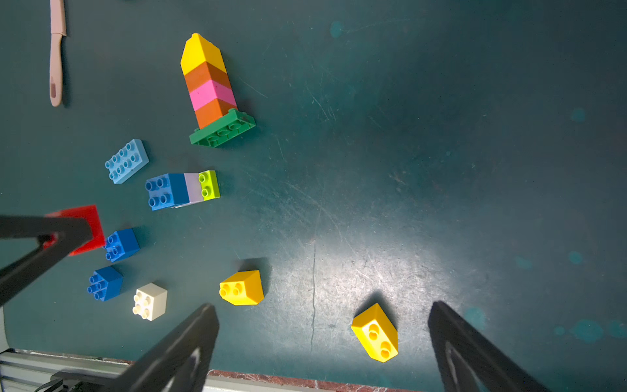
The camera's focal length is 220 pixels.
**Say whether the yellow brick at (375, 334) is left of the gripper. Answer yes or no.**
no

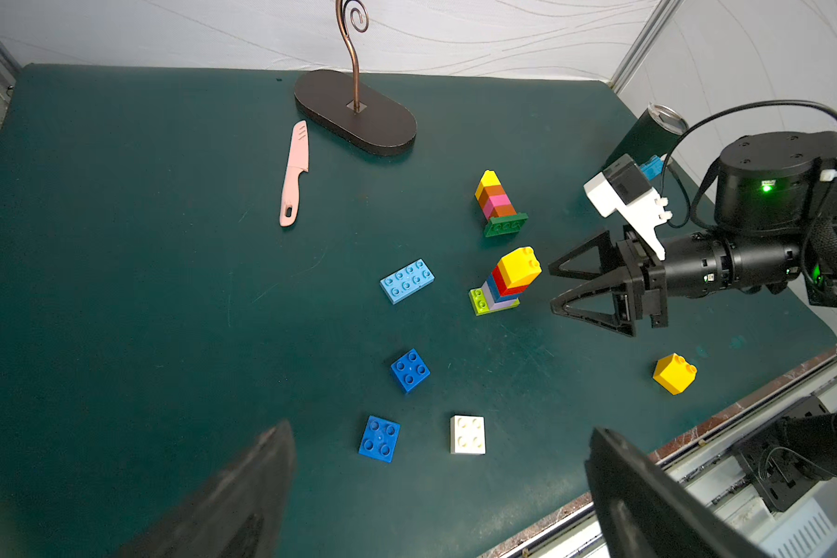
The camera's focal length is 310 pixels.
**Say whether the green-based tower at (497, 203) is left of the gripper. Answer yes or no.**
no

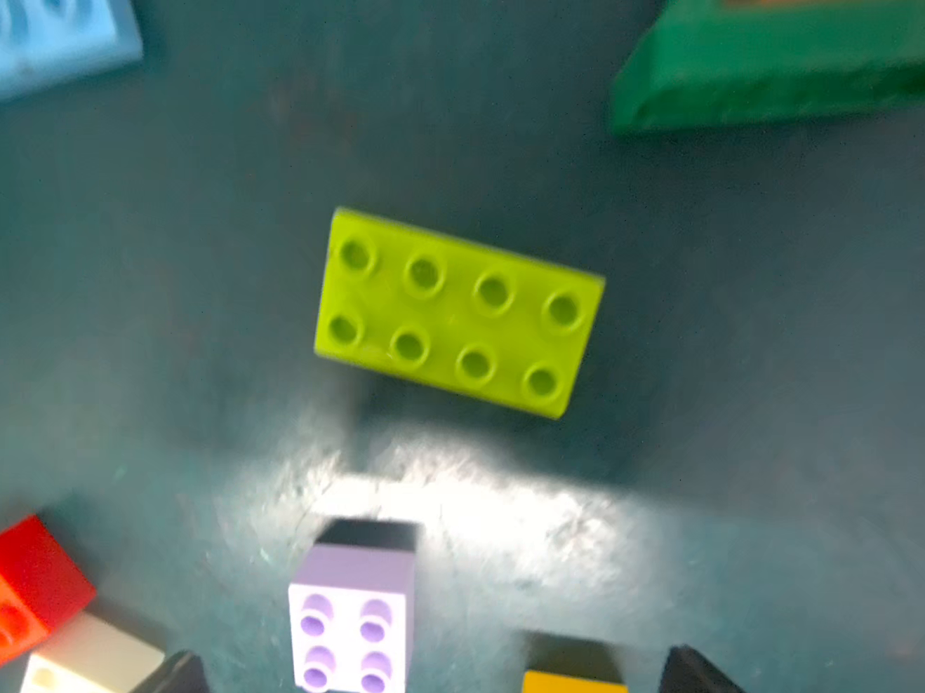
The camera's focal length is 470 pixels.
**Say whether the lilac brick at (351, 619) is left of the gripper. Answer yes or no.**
yes

